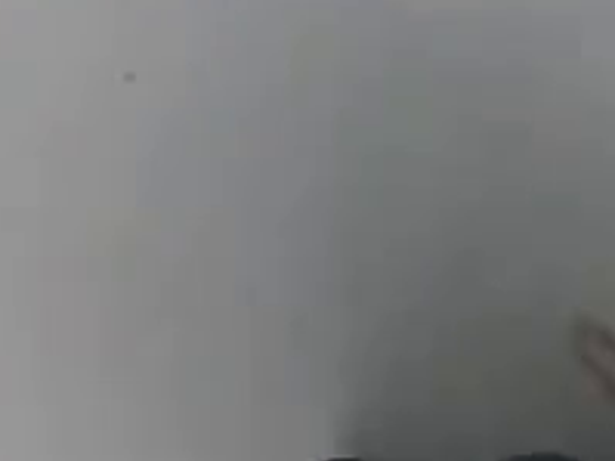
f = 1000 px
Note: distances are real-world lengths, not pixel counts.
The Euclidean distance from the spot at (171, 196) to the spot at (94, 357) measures 2.0 cm.
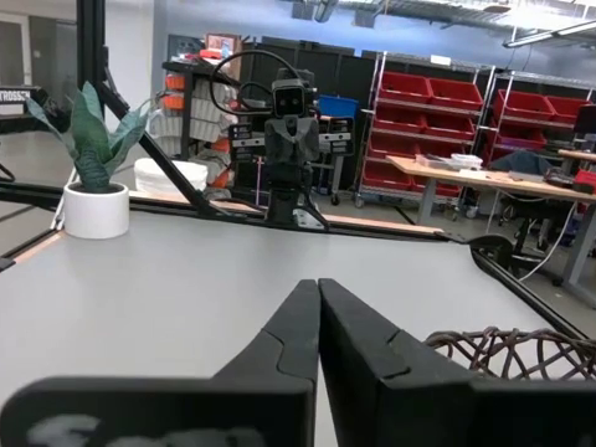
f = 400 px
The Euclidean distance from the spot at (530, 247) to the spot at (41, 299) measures 352.6 cm.
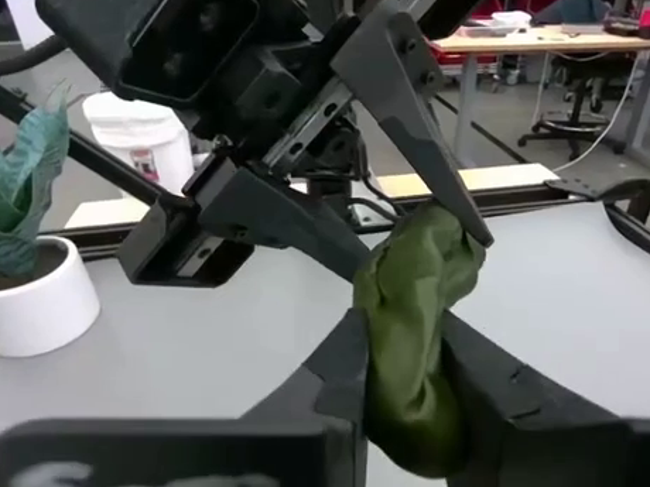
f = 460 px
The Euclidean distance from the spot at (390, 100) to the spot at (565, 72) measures 309.8 cm.
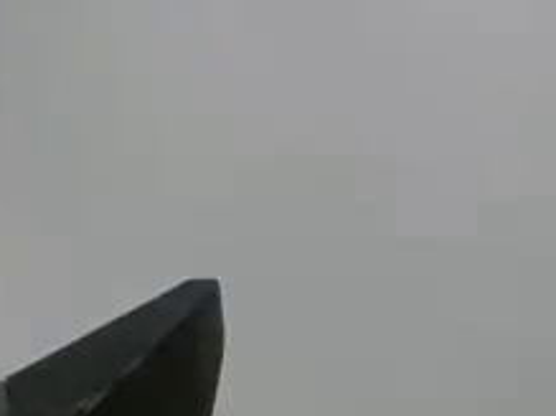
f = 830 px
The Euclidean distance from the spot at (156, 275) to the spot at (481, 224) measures 14.2 cm.
